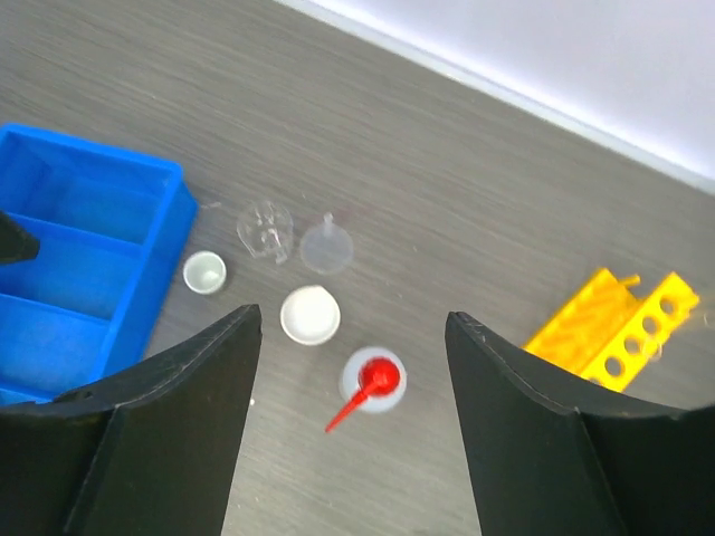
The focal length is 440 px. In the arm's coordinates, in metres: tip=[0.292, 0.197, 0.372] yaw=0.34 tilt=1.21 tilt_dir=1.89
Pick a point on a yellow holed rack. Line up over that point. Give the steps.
Yellow holed rack: pixel (604, 351)
Going straight down, the gripper lands at: (331, 390)
Error right in the picture ≈ 0.273 m
Error up in the picture ≈ 0.036 m
Picture right, in the arm's axes = (cos(yaw), sin(yaw)) = (cos(0.34), sin(0.34)) = (0.943, 0.333)
Picture up, in the arm's axes = (-sin(yaw), cos(yaw)) = (-0.333, 0.943)
Move = error right · picture right + error up · picture up = 0.273 · (0.943, 0.333) + 0.036 · (-0.333, 0.943) = (0.245, 0.125) m
Target = tip + move = (0.292, 0.197) + (0.245, 0.125) = (0.537, 0.322) m
Length of the move = √(0.245² + 0.125²) = 0.275 m
Already lined up (within 0.02 m)? 0.275 ≥ 0.02, so no
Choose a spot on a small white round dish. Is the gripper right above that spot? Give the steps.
Small white round dish: pixel (308, 312)
Going straight down, the gripper lands at: (331, 390)
Error right in the picture ≈ -0.028 m
Error up in the picture ≈ 0.084 m
Picture right, in the arm's axes = (cos(yaw), sin(yaw)) = (cos(0.34), sin(0.34)) = (0.943, 0.333)
Picture up, in the arm's axes = (-sin(yaw), cos(yaw)) = (-0.333, 0.943)
Move = error right · picture right + error up · picture up = -0.028 · (0.943, 0.333) + 0.084 · (-0.333, 0.943) = (-0.054, 0.070) m
Target = tip + move = (0.292, 0.197) + (-0.054, 0.070) = (0.238, 0.267) m
Length of the move = √((-0.054)² + 0.070²) = 0.088 m
Lined up (within 0.02 m)? 0.088 ≥ 0.02, so no
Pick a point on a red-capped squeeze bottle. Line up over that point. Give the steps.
Red-capped squeeze bottle: pixel (373, 380)
Going straight down, the gripper lands at: (331, 390)
Error right in the picture ≈ 0.032 m
Error up in the picture ≈ -0.001 m
Picture right, in the arm's axes = (cos(yaw), sin(yaw)) = (cos(0.34), sin(0.34)) = (0.943, 0.333)
Picture up, in the arm's axes = (-sin(yaw), cos(yaw)) = (-0.333, 0.943)
Move = error right · picture right + error up · picture up = 0.032 · (0.943, 0.333) + (-0.001) · (-0.333, 0.943) = (0.031, 0.010) m
Target = tip + move = (0.292, 0.197) + (0.031, 0.010) = (0.323, 0.207) m
Length of the move = √(0.031² + 0.010²) = 0.033 m
Already lined up (within 0.02 m)? 0.033 ≥ 0.02, so no
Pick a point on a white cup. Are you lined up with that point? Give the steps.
White cup: pixel (205, 268)
Going straight down, the gripper lands at: (331, 390)
Error right in the picture ≈ -0.147 m
Error up in the picture ≈ 0.128 m
Picture right, in the arm's axes = (cos(yaw), sin(yaw)) = (cos(0.34), sin(0.34)) = (0.943, 0.333)
Picture up, in the arm's axes = (-sin(yaw), cos(yaw)) = (-0.333, 0.943)
Move = error right · picture right + error up · picture up = -0.147 · (0.943, 0.333) + 0.128 · (-0.333, 0.943) = (-0.181, 0.072) m
Target = tip + move = (0.292, 0.197) + (-0.181, 0.072) = (0.111, 0.269) m
Length of the move = √((-0.181)² + 0.072²) = 0.195 m
Lined up (within 0.02 m)? 0.195 ≥ 0.02, so no
